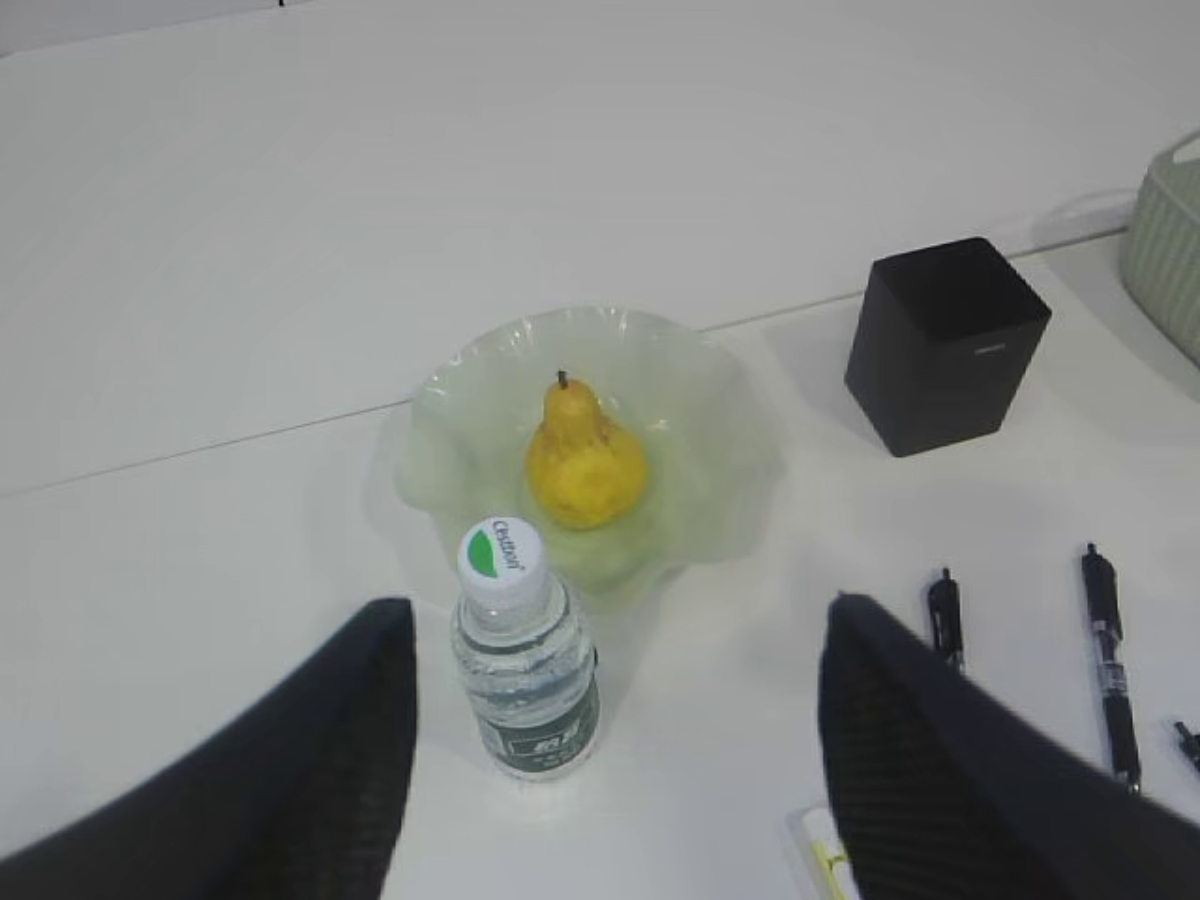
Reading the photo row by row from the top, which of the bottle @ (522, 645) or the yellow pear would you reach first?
the yellow pear

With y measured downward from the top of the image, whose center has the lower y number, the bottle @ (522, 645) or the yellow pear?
the yellow pear

